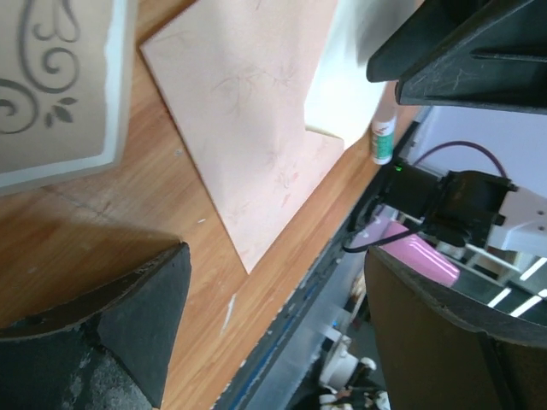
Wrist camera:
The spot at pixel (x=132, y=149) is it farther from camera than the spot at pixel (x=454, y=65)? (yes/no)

no

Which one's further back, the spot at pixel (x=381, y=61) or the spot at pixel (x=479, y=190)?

spot at pixel (x=479, y=190)

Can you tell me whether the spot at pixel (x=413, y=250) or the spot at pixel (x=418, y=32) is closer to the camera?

spot at pixel (x=418, y=32)

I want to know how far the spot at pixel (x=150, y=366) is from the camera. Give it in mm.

104

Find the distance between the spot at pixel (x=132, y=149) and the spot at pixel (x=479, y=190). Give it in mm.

428

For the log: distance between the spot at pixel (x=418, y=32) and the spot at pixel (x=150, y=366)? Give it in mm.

196

